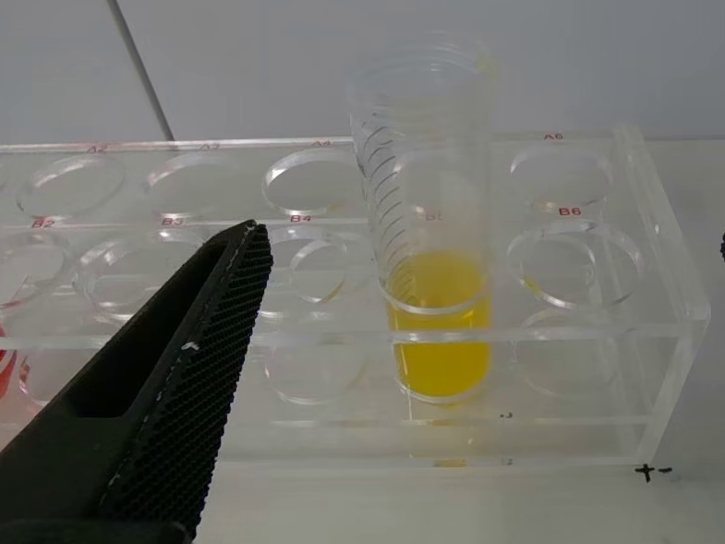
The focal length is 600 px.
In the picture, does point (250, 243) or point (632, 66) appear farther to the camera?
point (632, 66)

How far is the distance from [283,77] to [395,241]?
16.6 cm

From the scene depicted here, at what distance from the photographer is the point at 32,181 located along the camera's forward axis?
0.659 ft

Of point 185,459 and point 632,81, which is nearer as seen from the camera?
point 185,459

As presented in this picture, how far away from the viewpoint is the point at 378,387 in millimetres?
202

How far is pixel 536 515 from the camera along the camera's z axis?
0.561ft

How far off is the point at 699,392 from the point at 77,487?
0.187 meters

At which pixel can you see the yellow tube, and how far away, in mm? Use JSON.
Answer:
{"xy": [433, 223], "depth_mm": 156}

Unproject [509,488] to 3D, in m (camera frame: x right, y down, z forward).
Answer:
(0.044, 0.065, 0.178)

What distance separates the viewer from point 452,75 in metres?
0.268

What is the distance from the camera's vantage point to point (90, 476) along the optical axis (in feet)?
0.240

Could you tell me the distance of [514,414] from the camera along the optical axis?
0.618 feet

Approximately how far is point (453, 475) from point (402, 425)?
23mm

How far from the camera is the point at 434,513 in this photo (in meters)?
0.177

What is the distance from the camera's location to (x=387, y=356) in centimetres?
20.9

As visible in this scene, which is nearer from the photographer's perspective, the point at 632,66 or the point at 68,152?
the point at 68,152

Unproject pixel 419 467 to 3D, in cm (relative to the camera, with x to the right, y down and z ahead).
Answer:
(1.8, 6.1, 18.8)
